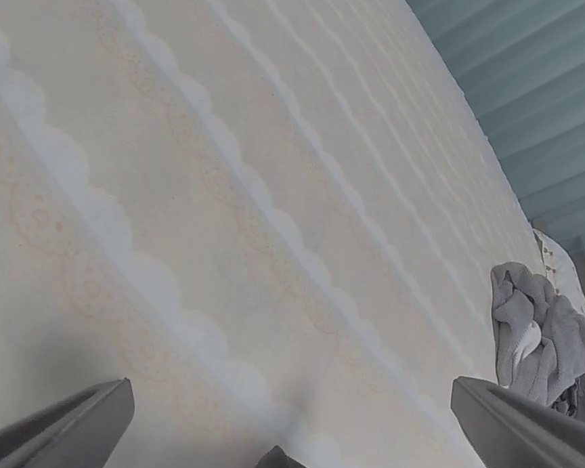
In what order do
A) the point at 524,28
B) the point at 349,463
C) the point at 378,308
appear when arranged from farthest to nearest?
the point at 524,28
the point at 378,308
the point at 349,463

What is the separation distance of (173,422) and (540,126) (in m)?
1.59

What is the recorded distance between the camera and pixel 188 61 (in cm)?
17.1

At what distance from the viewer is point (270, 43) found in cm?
23.7

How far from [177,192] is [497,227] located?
65.5 cm

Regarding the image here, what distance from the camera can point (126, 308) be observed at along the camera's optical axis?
4.51 inches

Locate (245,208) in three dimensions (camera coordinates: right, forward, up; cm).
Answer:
(-2.3, 17.0, 1.2)

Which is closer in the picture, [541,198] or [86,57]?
[86,57]

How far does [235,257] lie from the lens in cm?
15.7

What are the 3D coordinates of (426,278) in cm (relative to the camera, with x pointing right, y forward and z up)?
(11.5, 29.3, -3.9)

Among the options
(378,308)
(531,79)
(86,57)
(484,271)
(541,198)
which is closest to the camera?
(86,57)

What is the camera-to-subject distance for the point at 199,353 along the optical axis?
129mm

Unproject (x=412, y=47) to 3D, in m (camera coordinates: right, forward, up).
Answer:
(0.247, 0.640, 0.379)

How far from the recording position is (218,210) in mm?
158

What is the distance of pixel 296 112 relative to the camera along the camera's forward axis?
0.23 metres

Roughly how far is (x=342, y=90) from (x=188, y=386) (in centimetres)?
26.6

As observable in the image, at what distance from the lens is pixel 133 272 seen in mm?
120

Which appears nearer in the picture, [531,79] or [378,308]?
[378,308]

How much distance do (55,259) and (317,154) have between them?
0.17 metres

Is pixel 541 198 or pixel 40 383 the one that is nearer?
pixel 40 383

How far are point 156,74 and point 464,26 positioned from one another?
142.1cm

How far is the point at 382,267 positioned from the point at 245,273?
0.12 metres

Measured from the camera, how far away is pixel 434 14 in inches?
45.80
